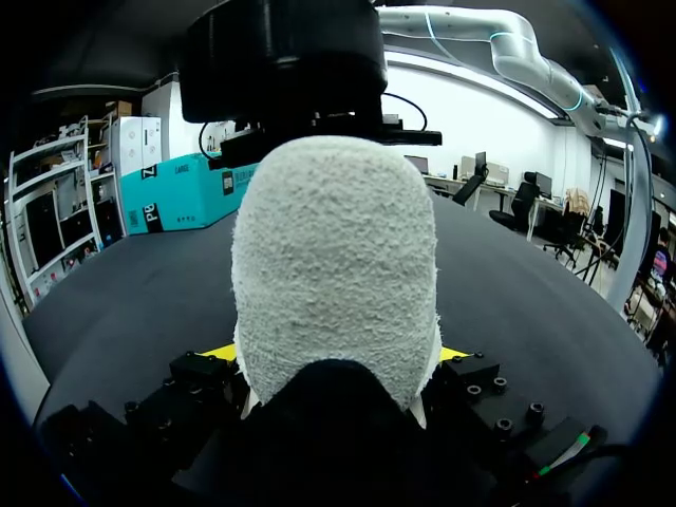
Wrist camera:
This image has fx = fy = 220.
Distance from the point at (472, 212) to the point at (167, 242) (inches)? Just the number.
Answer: 30.3
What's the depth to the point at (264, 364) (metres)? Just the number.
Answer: 0.061
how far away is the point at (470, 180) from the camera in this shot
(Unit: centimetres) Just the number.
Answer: 204.9
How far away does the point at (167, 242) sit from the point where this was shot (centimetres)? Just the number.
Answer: 33.5
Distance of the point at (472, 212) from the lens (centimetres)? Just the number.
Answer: 56.5
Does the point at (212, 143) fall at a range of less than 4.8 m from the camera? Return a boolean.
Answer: true
